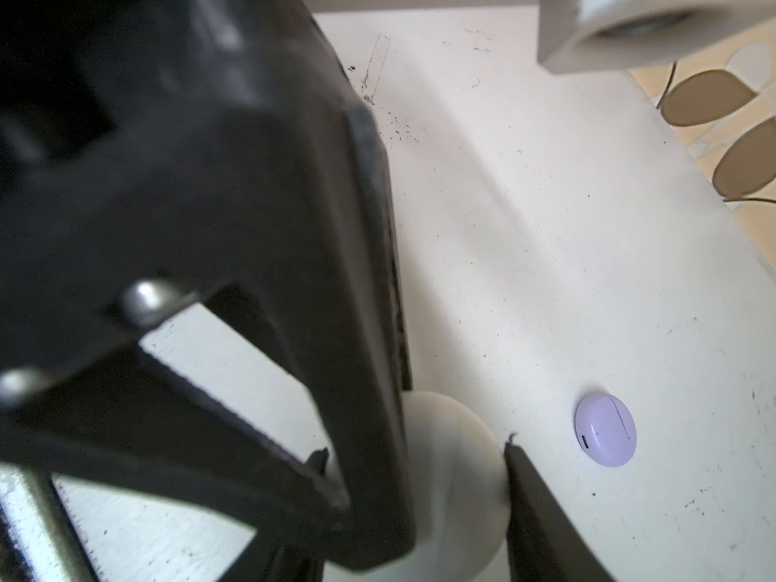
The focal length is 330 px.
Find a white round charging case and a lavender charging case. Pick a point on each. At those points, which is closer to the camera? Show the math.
White round charging case: pixel (461, 468), depth ≈ 7.9 cm
Lavender charging case: pixel (605, 429), depth ≈ 24.3 cm
Depths: 7.9 < 24.3
Closer: white round charging case
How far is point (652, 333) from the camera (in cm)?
32.5
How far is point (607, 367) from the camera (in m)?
0.289
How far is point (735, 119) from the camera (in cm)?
45.2
